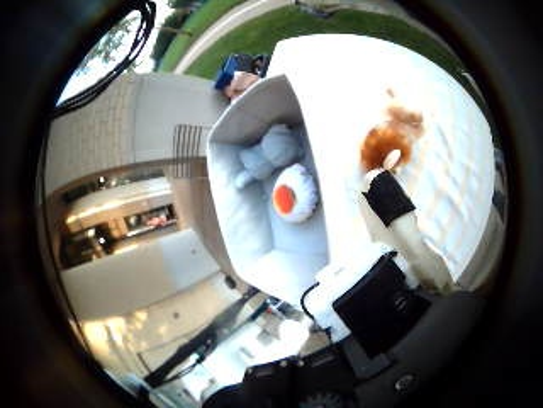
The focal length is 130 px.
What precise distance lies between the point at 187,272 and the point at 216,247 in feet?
3.733

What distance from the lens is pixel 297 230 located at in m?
0.324

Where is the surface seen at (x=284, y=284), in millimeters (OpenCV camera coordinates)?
(26, 168, 229)

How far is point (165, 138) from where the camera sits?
866 millimetres

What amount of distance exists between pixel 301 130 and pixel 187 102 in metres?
1.247

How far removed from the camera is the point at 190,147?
1047mm

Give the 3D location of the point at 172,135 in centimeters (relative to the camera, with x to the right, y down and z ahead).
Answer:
(-89.0, -58.9, 89.8)

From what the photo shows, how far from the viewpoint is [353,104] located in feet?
0.622

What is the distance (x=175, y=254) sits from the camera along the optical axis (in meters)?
3.004

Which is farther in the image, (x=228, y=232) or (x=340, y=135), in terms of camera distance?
(x=228, y=232)

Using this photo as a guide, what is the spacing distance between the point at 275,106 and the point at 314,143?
0.140m

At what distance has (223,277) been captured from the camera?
294.4 cm

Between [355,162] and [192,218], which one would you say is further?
[192,218]

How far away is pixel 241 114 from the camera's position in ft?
0.686

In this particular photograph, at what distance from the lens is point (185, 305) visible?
199.9cm

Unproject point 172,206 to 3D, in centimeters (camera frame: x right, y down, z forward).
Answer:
(-459.5, 28.0, 507.8)

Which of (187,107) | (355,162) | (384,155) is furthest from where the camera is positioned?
(187,107)

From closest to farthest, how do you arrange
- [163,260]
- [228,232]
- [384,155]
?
[384,155]
[228,232]
[163,260]

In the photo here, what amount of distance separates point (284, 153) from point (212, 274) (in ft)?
12.179

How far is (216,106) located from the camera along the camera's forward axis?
1067 millimetres

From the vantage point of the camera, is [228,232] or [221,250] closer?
[228,232]

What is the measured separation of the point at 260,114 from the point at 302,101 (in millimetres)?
131

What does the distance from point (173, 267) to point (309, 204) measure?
13.039 feet
